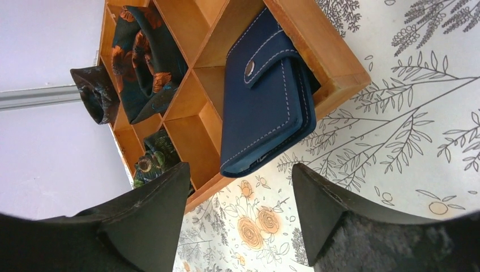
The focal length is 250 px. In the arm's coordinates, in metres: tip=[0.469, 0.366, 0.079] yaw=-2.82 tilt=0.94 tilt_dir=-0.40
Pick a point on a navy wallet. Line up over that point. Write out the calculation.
Navy wallet: at (270, 82)
Where the gripper would land: (246, 166)
Error right in the image ≈ 0.011 m
Error up in the image ≈ 0.051 m
Image right, in the arm's axes = (cos(yaw), sin(yaw)) = (cos(-2.82), sin(-2.82)) = (-0.949, -0.316)
Image up, in the arm's axes = (-sin(yaw), cos(yaw)) = (0.316, -0.949)
Move = error right · image right + error up · image up = 0.011 · (-0.949, -0.316) + 0.051 · (0.316, -0.949) = (0.006, -0.052) m
Target = tip + move = (0.469, 0.366) + (0.006, -0.052) = (0.475, 0.314) m
Length of the move = √(0.006² + (-0.052)²) = 0.052 m
Lined up before the move (within 0.02 m)? 0.052 ≥ 0.02, so no
